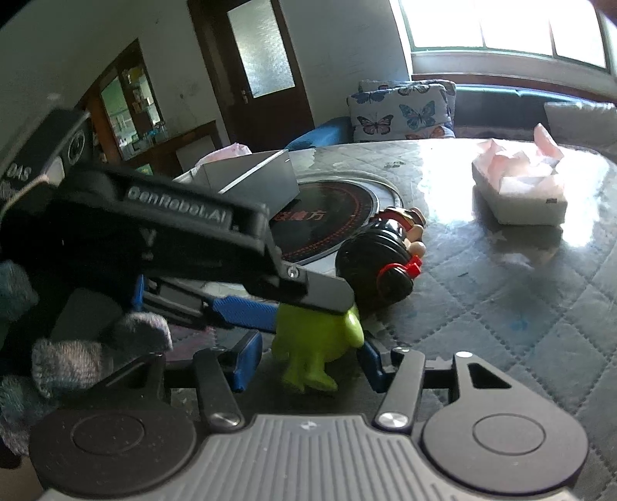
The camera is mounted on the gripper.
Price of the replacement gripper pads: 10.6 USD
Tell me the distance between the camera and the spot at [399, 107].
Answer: roughly 1383 mm
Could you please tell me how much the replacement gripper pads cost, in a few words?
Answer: 10.6 USD
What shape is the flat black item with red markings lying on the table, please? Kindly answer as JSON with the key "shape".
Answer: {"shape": "round"}
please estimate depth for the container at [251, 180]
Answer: roughly 321 mm
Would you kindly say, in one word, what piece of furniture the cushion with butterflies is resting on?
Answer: Sofa
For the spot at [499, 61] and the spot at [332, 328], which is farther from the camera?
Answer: the spot at [499, 61]
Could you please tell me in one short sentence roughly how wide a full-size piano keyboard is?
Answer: A full-size piano keyboard is about 1.2 metres wide.
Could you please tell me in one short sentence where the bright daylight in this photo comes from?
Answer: It comes in through the window at the back right.
